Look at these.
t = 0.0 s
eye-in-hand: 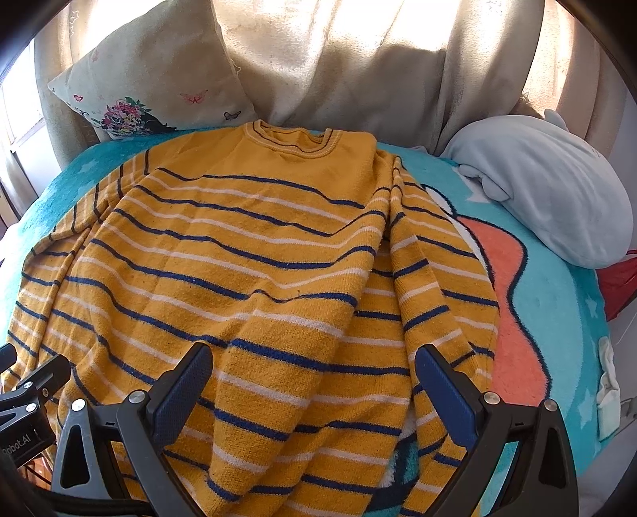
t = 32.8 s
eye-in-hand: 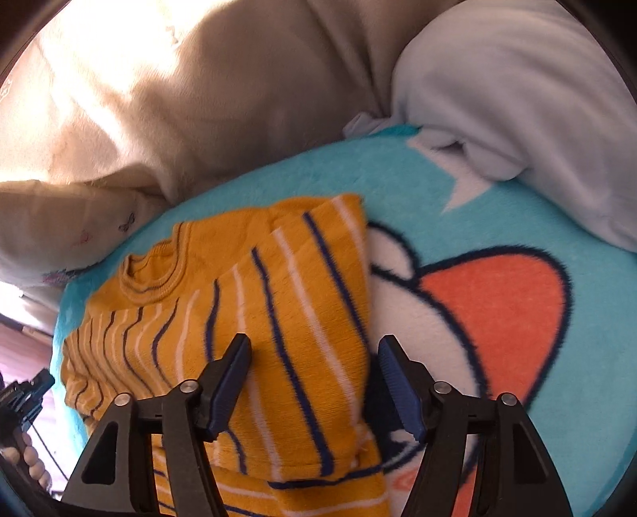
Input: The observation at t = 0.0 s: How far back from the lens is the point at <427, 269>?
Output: 17.5 centimeters.
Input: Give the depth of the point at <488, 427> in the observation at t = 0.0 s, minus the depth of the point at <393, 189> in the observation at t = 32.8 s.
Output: -12.8 centimeters.
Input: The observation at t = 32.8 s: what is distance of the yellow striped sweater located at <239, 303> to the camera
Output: 14.3 centimeters.
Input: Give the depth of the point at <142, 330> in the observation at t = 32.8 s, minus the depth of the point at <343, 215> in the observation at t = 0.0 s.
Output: -5.5 centimeters.
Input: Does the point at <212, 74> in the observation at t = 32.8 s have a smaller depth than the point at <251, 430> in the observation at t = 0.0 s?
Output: No.
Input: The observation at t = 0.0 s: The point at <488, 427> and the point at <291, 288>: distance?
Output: 14.1 centimeters.
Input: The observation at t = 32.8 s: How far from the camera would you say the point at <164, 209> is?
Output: 31.6 centimeters.
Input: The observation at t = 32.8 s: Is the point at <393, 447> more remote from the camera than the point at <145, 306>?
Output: No.
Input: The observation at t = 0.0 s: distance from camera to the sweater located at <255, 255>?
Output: 18.5 centimeters.
